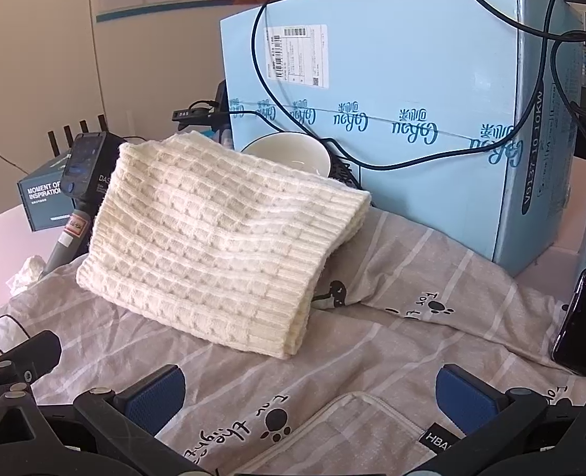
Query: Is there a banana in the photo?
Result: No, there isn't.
Query: Find the distance between the spot at 62,302 and the camera. Answer in cm. Leave out the unit.
Result: 32.1
Query: Find the distance between the sheet seen at 425,345 and the camera. Answer in cm. Leave out the unit.
Result: 24.9
Query: Which is closer to the camera if you compare the spot at 88,382 and the spot at 331,436?
Result: spot at 331,436
Query: The spot at 417,327 is how far from the camera in cm? Leave out the unit.
Result: 26.7
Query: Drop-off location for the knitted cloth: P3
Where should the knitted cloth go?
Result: Location P3.
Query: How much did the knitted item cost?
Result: The photo doesn't show its price, so I can't tell.
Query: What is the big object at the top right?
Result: It is a large light blue box with printing on it.
